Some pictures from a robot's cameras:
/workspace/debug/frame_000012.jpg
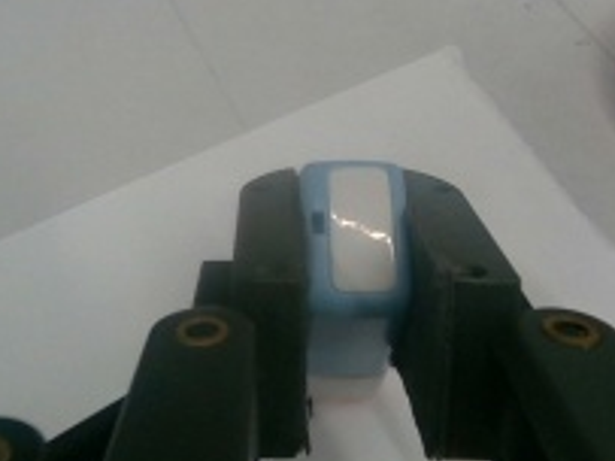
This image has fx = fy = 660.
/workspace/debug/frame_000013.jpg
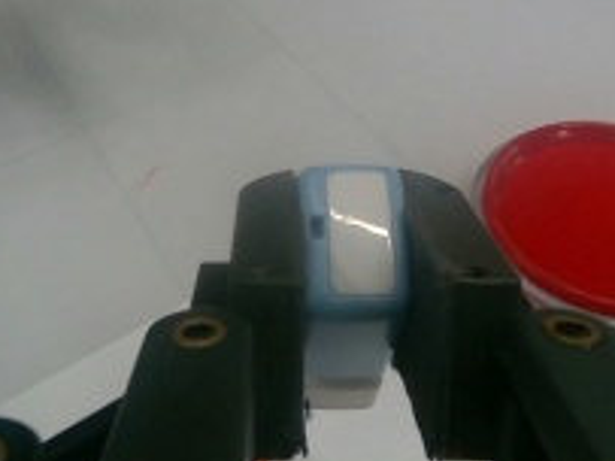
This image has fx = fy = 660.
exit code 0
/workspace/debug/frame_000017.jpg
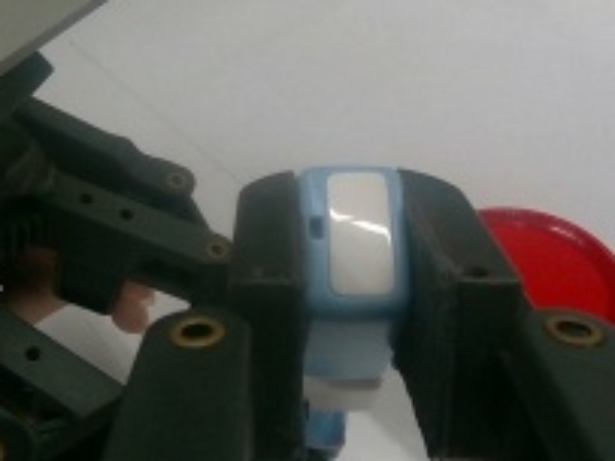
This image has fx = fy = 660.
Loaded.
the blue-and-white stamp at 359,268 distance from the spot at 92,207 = 9 cm
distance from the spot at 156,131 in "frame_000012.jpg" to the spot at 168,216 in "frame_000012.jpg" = 2 cm
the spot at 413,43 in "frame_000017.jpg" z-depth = 38 cm
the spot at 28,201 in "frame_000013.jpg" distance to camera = 24 cm
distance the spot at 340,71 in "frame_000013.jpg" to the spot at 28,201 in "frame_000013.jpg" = 13 cm
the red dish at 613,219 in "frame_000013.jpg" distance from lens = 20 cm
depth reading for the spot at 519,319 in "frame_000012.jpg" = 7 cm
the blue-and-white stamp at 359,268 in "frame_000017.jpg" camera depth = 9 cm
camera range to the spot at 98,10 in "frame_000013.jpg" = 31 cm
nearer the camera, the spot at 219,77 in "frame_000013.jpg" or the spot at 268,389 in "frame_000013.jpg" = The spot at 268,389 in "frame_000013.jpg"
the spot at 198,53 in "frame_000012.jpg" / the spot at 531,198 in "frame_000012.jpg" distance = 9 cm
